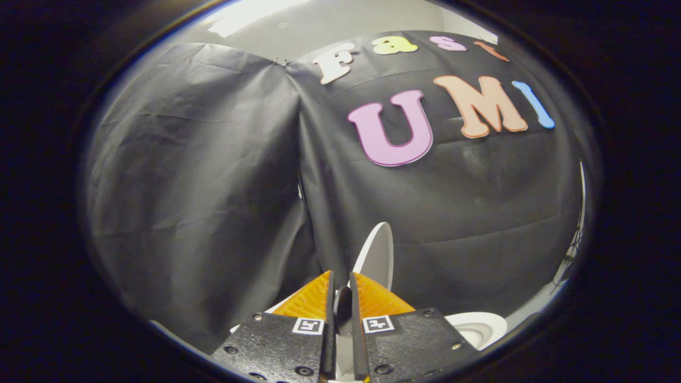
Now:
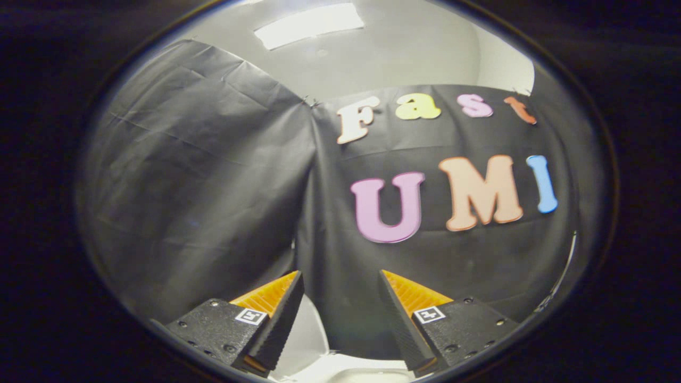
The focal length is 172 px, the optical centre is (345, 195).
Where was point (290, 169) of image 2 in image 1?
[277, 115]
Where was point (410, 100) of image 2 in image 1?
[385, 41]
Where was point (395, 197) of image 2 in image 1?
[398, 116]
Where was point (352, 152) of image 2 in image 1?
[339, 88]
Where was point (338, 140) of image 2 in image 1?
[321, 82]
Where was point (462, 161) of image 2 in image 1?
[453, 78]
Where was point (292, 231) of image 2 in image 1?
[295, 178]
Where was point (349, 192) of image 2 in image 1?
[347, 122]
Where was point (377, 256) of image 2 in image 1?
[396, 182]
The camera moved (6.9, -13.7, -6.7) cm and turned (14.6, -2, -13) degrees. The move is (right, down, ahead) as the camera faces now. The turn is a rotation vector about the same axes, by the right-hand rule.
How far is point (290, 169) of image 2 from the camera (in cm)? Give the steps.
Match in image 1: (277, 115)
Lens distortion: too large to triangulate
Estimated depth ≈ 78.2 cm
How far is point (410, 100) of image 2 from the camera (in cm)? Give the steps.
Match in image 1: (385, 41)
Lens distortion: too large to triangulate
Estimated depth ≈ 84.2 cm
